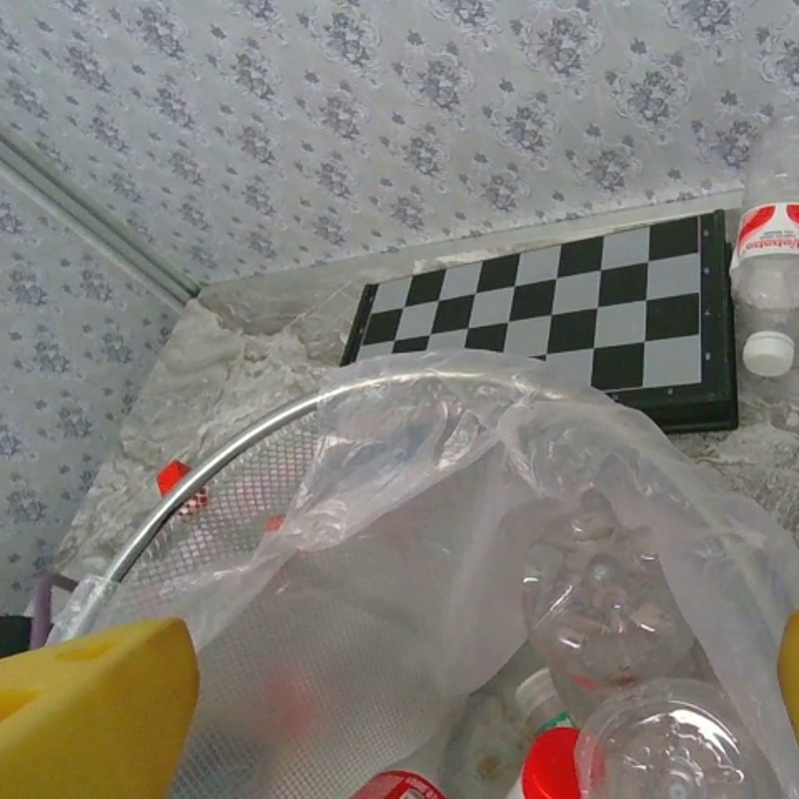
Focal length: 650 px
In the wrist-mounted camera's picture, how far above or below the tool's aim does the red cap at (555, 769) appear? Use a full sentence.
In the wrist camera image, the vertical offset of the red cap at (555, 769) from the gripper's pointing line is 0.152 metres down.
to reach the red cap at (555, 769) do the jaws go right?
Yes.
What's the distance from my viewpoint to the red cap at (555, 769)? Use a full sentence.
Judging by eye, the red cap at (555, 769) is 0.237 metres from the camera.
left or right for the bottle at (781, 245)
Use a full sentence.
From the hand's current position, the bottle at (781, 245) is to the right.
If the hand keeps moving straight where it points, how far until the fingertips are level with the bottle at (781, 245)? Use a full sentence.
The along-axis distance from the fingertips to the bottle at (781, 245) works out to 0.383 metres.
